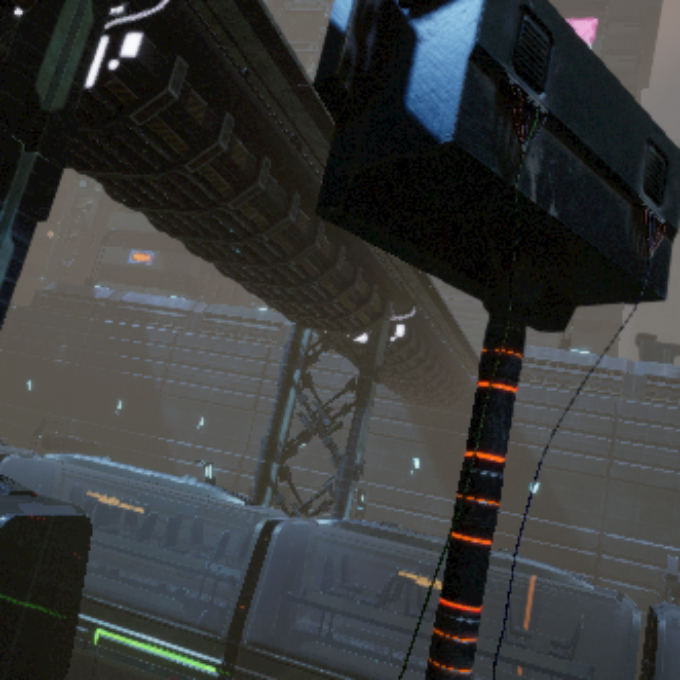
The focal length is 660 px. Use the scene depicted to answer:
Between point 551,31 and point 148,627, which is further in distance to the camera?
point 148,627

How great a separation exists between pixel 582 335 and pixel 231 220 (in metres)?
37.3

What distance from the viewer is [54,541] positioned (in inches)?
425

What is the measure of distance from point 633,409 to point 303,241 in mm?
21508

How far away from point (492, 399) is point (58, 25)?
677 centimetres

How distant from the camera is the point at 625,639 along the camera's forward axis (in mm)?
13482

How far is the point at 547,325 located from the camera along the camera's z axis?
17.9 feet

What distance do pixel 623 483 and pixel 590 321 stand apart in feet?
60.9

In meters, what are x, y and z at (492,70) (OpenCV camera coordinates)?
(0.85, -1.49, 3.55)

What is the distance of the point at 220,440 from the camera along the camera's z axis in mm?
35968

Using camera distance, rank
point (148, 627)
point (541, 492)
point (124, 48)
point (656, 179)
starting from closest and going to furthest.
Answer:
point (656, 179) → point (124, 48) → point (148, 627) → point (541, 492)

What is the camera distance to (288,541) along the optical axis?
52.5 feet

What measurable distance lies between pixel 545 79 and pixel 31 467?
19.2m

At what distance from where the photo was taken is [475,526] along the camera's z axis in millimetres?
4030

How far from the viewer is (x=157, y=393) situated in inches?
1495

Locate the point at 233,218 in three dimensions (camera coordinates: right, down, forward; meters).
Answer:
(-1.91, -2.24, 12.17)

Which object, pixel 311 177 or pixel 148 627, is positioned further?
pixel 148 627

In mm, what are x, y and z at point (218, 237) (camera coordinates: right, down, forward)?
(-2340, -2046, 13134)

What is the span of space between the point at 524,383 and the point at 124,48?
26.5 meters

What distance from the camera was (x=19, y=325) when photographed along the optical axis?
42429 millimetres

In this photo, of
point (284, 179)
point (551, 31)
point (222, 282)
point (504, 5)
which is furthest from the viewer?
point (222, 282)

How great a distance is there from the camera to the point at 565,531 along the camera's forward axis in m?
28.9

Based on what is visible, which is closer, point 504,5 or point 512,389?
point 504,5
